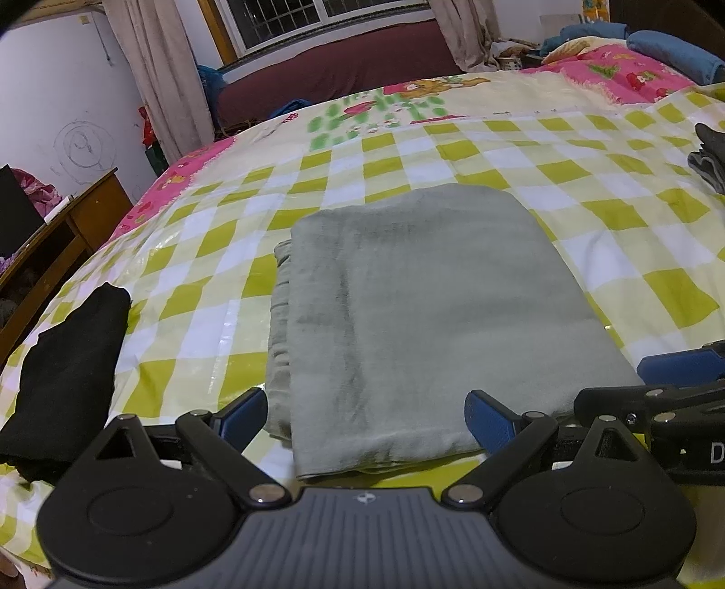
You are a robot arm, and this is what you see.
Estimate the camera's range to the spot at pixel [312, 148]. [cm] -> 60.4
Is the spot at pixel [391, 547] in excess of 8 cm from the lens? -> No
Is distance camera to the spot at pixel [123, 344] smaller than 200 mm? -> No
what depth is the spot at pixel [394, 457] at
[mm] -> 141
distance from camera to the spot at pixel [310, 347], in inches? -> 7.2
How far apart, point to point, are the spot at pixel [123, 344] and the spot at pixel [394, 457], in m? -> 0.343
